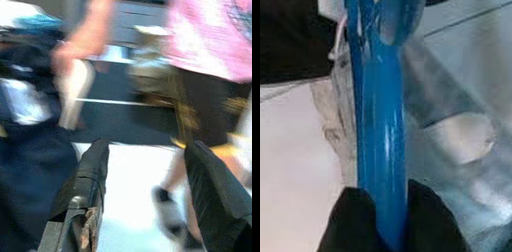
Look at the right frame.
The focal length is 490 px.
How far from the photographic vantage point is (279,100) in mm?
743

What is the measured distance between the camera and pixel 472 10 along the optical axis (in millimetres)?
714

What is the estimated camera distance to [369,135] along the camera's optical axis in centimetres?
8.8

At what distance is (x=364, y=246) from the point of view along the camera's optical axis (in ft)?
0.249

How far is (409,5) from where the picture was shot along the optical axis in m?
0.080

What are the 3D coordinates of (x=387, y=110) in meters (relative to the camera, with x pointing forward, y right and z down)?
(0.088, 0.000, -0.003)

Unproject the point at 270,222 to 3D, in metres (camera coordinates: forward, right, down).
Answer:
(0.697, -0.168, 0.140)

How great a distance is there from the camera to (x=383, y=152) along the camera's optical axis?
0.280 feet

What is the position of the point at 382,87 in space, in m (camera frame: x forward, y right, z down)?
(0.089, -0.001, -0.007)

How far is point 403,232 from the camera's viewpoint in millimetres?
81

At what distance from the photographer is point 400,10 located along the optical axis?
8.1cm

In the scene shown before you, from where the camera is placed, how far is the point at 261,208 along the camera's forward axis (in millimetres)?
706
